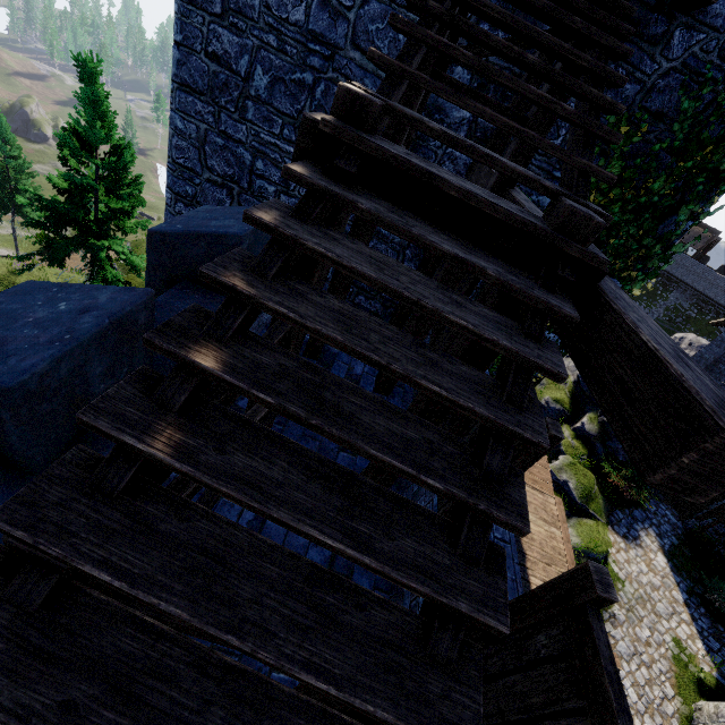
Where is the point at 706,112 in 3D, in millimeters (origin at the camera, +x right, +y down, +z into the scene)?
(5035, -3658, 5309)

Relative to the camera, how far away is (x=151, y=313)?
321cm

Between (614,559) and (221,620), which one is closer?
(221,620)

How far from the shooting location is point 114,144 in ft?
45.5

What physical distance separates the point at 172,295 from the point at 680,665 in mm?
19611

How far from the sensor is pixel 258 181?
7.59 m

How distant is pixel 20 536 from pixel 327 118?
7.28 ft

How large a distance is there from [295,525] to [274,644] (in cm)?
36

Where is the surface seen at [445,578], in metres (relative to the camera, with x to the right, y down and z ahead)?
(0.32, 0.84, 1.41)

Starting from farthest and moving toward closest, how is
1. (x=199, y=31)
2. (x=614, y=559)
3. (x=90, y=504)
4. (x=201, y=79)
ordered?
(x=614, y=559), (x=201, y=79), (x=199, y=31), (x=90, y=504)

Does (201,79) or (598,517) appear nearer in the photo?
(201,79)

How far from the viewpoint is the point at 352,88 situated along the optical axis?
1966 mm

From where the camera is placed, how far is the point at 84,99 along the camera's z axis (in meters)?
12.2

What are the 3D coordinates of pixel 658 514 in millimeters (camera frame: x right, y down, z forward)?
(14058, 7231, 17203)

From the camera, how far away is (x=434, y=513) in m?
1.61

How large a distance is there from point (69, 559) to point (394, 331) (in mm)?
1544

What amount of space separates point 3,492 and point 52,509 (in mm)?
1959

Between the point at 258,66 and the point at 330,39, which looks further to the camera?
the point at 258,66

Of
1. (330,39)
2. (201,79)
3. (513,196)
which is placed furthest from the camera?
(201,79)

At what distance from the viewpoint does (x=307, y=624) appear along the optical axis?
1283 millimetres

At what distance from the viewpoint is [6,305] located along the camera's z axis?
9.52 ft

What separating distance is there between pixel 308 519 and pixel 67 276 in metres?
27.8

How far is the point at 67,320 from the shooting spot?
105 inches
